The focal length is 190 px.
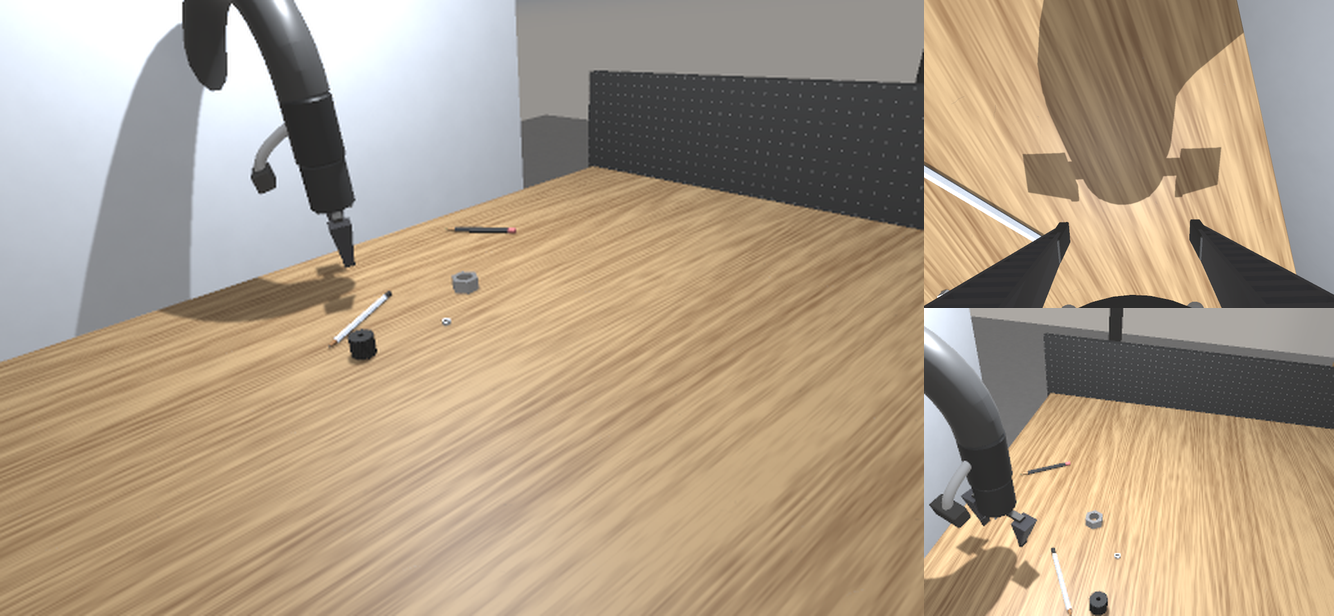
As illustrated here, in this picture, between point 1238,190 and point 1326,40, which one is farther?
point 1326,40

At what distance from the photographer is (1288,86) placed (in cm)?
39.6

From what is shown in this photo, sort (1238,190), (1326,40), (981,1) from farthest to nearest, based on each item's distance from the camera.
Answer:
(1326,40)
(1238,190)
(981,1)

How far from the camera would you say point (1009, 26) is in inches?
5.12

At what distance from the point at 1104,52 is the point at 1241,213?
0.182 metres

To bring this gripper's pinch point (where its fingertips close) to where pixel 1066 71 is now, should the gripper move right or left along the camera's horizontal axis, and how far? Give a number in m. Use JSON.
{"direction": "left", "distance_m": 0.047}

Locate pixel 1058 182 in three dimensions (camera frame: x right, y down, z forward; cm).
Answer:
(-6.0, 2.4, 15.9)

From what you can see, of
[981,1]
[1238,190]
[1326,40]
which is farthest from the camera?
[1326,40]

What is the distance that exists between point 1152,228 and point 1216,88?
5.20 inches

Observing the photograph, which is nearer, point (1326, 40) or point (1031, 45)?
point (1031, 45)

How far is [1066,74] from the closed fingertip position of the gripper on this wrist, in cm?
12.1

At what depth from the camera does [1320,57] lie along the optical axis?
1.040ft

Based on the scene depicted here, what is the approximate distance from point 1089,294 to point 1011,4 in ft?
0.832

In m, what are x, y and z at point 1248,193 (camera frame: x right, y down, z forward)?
(0.108, 0.036, 0.169)

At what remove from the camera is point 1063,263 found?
0.178m

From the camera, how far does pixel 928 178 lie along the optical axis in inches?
5.73

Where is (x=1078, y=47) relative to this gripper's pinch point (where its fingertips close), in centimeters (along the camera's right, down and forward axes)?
(-3.7, -12.8, 1.2)

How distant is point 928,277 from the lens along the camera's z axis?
0.175 meters

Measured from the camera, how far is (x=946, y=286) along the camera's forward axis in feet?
0.585

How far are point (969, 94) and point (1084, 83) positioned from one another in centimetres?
8.6

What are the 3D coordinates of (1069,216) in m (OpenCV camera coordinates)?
(-0.053, 0.056, 0.167)

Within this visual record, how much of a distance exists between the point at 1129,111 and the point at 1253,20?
18.50 inches

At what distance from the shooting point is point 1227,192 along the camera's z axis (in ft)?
0.551

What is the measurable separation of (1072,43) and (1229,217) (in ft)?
0.646

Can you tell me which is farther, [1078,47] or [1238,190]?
[1238,190]

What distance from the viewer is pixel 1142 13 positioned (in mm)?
132
